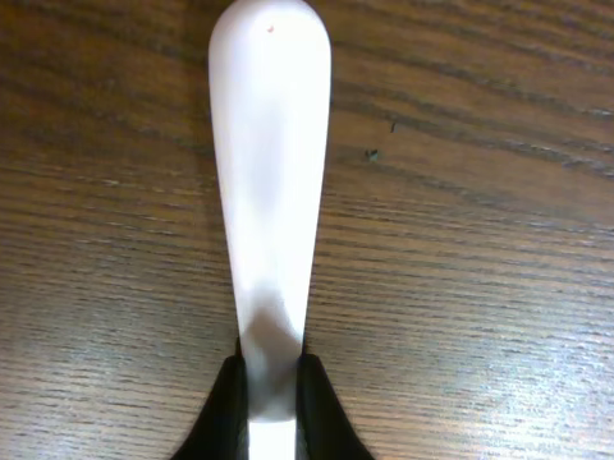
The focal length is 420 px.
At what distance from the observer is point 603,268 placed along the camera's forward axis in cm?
9.5

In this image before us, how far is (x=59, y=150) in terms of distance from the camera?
83 millimetres

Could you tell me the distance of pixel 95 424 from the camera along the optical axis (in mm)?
101

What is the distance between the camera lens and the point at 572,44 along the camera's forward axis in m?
0.082

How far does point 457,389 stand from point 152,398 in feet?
0.243

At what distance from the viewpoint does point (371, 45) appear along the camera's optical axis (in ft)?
0.264

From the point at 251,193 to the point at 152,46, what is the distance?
3.4cm

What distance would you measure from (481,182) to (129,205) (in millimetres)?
74

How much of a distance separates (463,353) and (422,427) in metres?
0.022

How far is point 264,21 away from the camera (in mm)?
71

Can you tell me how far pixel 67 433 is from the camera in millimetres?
102

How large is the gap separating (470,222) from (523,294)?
2.1cm

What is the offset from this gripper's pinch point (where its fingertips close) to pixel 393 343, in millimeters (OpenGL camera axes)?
(28, 8, -3)

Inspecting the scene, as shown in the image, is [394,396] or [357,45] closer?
[357,45]

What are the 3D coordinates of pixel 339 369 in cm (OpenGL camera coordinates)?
(0.8, -3.3, -9.9)

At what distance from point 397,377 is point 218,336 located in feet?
0.143

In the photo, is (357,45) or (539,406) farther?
(539,406)

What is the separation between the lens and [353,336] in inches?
3.82

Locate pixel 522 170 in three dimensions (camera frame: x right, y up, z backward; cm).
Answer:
(4.4, 1.2, -8.8)

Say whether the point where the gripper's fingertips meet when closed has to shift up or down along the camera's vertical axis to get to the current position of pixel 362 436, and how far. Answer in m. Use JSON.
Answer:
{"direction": "down", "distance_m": 0.018}

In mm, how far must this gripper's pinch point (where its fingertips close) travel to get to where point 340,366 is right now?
16

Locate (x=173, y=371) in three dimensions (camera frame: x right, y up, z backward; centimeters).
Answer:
(-3.2, -3.4, -9.8)

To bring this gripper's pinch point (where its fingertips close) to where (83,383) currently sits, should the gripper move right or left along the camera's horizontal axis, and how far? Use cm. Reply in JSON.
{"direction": "left", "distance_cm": 4.7}

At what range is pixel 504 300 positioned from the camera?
0.096 metres
